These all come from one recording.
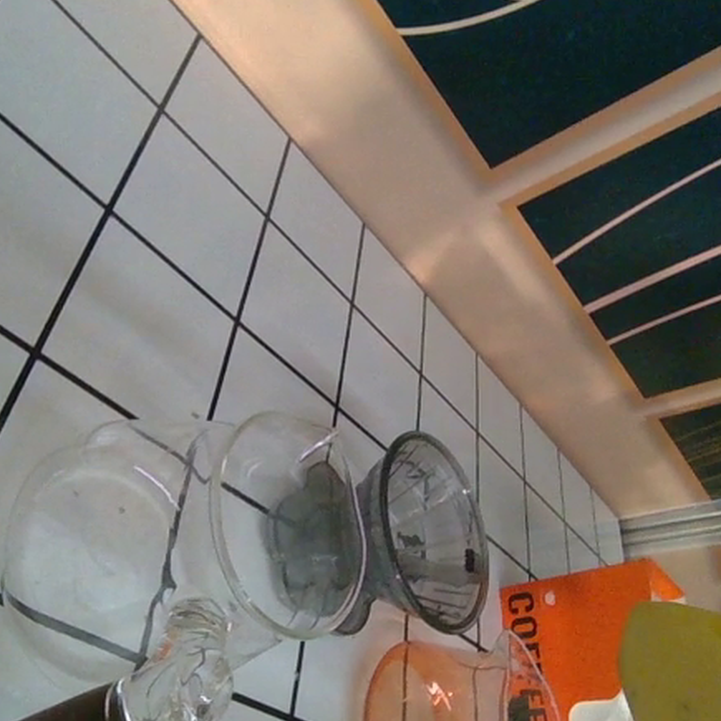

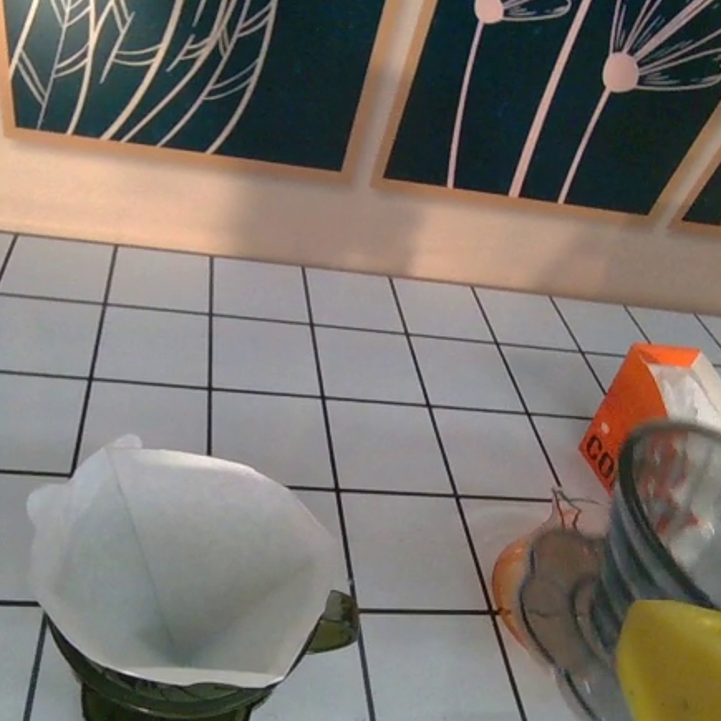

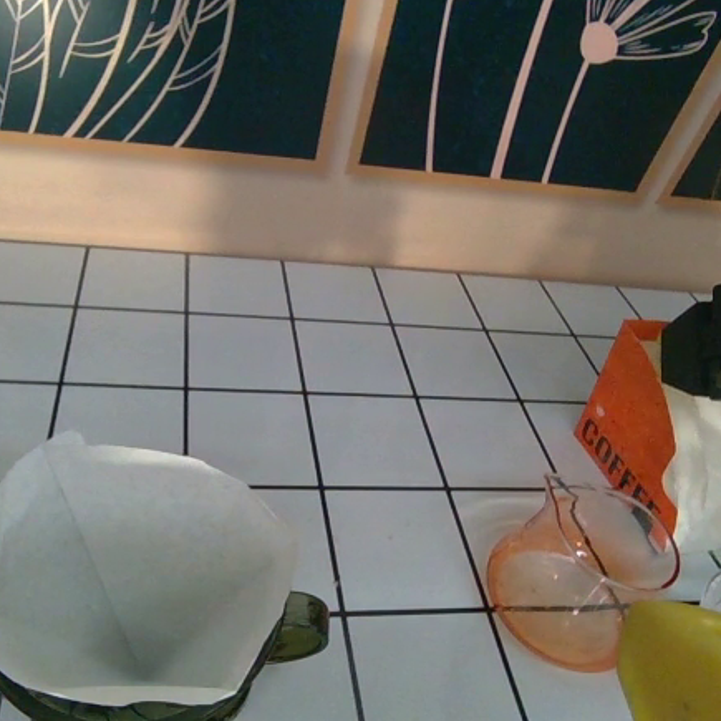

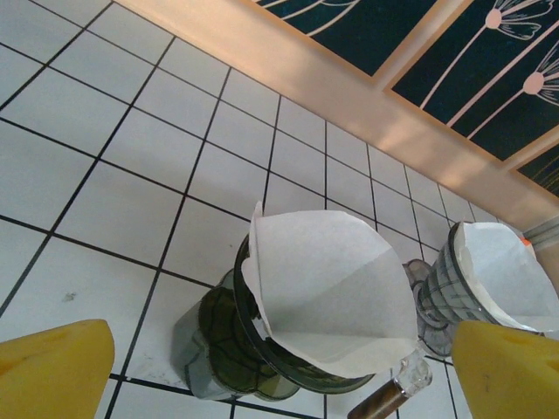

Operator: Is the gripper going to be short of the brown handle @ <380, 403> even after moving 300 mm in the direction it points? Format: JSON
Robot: {"result": false}
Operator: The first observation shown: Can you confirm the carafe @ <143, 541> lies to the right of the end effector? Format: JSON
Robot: {"result": false}
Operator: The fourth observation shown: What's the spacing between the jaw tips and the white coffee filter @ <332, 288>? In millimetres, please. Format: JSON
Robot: {"result_mm": 133}
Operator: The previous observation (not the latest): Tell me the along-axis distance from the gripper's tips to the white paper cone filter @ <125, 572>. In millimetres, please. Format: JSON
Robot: {"result_mm": 129}
